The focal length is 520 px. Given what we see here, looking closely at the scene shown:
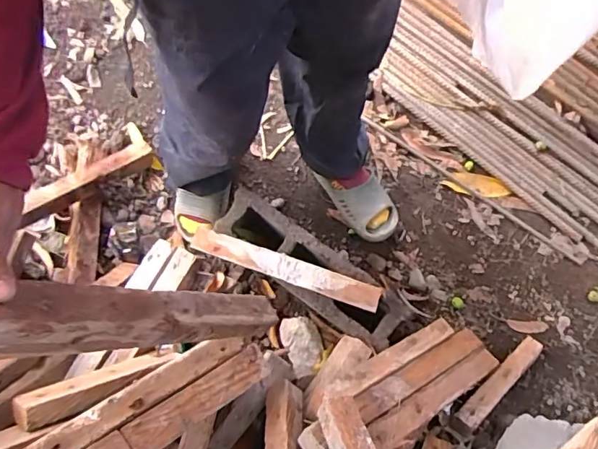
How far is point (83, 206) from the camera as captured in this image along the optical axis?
114.0 centimetres

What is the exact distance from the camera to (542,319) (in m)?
1.185

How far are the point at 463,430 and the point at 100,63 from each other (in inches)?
48.29

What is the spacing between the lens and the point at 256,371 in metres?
0.804

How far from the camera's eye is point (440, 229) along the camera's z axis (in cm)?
122.8

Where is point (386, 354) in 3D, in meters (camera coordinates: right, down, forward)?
(0.155, 0.230, 0.901)

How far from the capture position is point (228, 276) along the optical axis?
111.2 cm

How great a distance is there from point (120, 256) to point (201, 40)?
71.6 centimetres

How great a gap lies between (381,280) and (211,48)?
2.410 ft

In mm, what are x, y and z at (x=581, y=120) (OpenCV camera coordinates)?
(726, -264, 1334)

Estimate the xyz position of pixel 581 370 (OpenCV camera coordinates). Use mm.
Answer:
(643, 333, 1154)

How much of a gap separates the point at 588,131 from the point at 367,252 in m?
0.672

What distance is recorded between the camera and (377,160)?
4.176ft

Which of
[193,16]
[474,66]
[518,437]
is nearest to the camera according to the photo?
[193,16]

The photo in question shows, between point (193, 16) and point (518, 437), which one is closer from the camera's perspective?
point (193, 16)

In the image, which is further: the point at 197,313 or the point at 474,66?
the point at 474,66

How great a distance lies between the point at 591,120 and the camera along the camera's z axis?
52.46 inches

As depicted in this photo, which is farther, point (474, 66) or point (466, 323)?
point (474, 66)

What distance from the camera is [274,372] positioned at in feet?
2.857

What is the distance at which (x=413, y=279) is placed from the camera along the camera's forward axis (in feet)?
3.849

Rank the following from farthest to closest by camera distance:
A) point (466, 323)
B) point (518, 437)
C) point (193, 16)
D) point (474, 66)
1. point (474, 66)
2. point (466, 323)
3. point (518, 437)
4. point (193, 16)

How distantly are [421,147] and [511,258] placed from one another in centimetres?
34.7

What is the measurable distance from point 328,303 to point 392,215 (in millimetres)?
318
